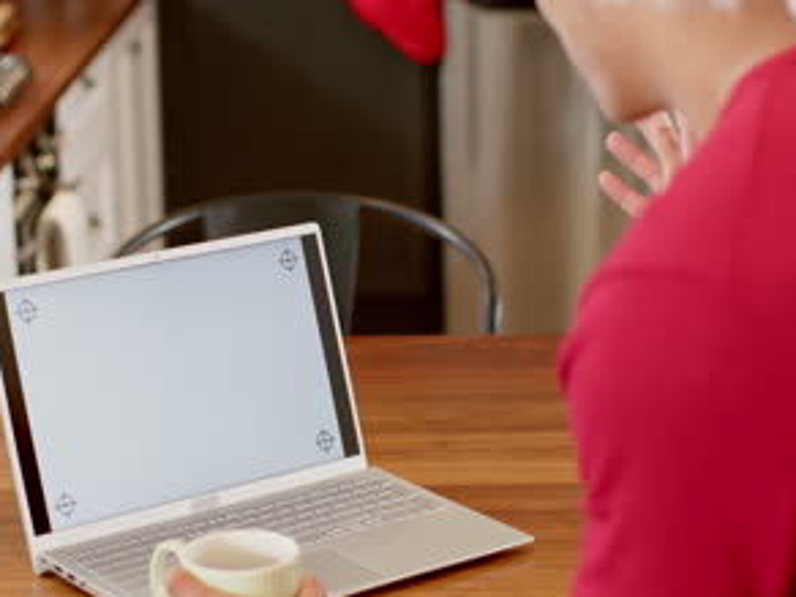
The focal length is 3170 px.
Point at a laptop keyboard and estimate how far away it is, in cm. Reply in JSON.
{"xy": [260, 513], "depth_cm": 284.6}
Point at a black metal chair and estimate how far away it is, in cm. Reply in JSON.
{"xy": [333, 235], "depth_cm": 391.9}
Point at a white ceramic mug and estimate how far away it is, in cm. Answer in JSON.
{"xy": [233, 565], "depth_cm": 257.8}
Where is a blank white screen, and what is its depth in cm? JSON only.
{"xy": [173, 380], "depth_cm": 284.6}
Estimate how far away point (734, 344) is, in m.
2.13
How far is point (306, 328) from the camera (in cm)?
291.6
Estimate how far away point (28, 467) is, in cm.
277.4
